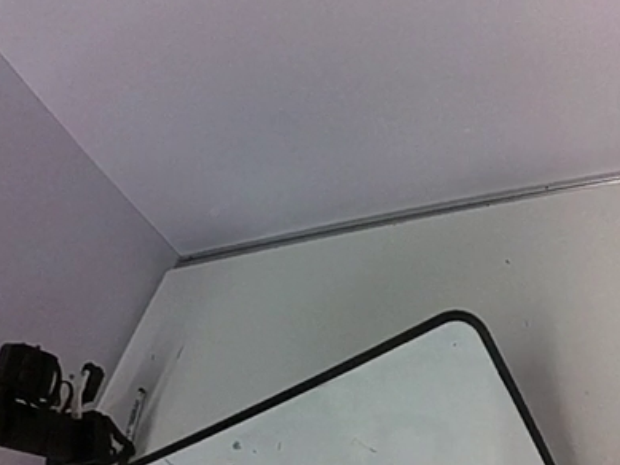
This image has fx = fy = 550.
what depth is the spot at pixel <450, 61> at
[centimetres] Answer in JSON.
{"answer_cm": 58.2}
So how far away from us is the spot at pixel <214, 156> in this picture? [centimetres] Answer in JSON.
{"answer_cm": 82.1}
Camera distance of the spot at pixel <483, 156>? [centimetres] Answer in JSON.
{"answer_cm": 66.0}
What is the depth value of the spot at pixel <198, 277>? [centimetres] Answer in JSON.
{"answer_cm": 92.4}
